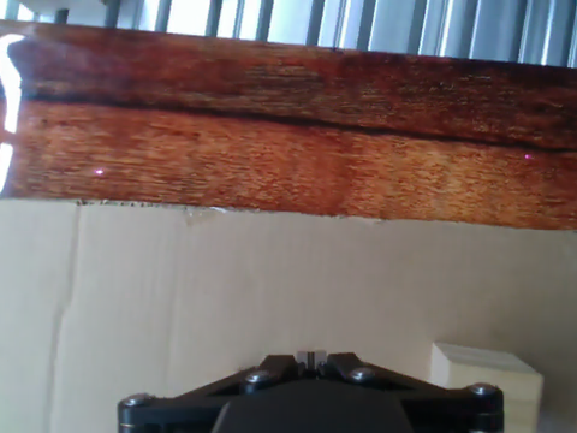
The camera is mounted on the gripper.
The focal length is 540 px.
how about the spot at (183, 318), is it farther than 80 cm from the camera
Answer in JSON.
Answer:
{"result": false}
How far would I have to move to get from the spot at (228, 78) to the spot at (202, 59) in a straight line? (Unit: cm) Answer in JSON.
Answer:
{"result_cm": 2.5}
The spot at (183, 318) from the spot at (12, 191), distance? (Unit: cm) Answer in JSON.
Answer:
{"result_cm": 16.3}
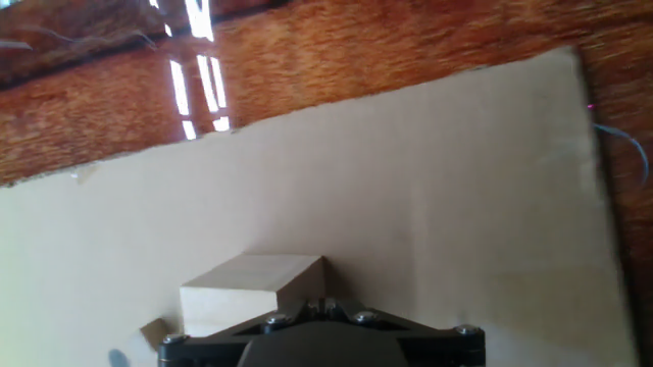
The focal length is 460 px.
how about the spot at (362, 144), is it farther than 10 cm from the camera
Answer in JSON.
Answer:
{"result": true}
How far would I have to move to get from the spot at (62, 157) to the spot at (110, 136) in a straight line? (Unit: cm) Answer in JSON.
Answer:
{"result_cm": 5.4}
The spot at (362, 144) from the spot at (129, 294), distance? (Unit: cm) Answer in JSON.
Answer:
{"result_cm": 21.5}
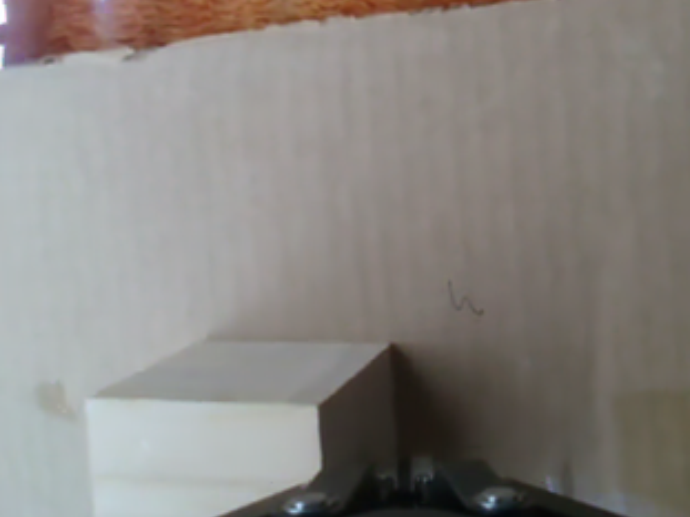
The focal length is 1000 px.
how about the spot at (9, 183), is it farther than 60 cm from the camera
Answer in JSON.
Answer:
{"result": false}
How far would I have to move to get from the spot at (287, 14) to the spot at (189, 309) in a straight line? (Unit: cm) Answer in JSON.
Answer:
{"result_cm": 9.1}
The spot at (498, 327) from the spot at (553, 393), distance? (Unit: cm) Answer in JSON.
Answer:
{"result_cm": 2.3}
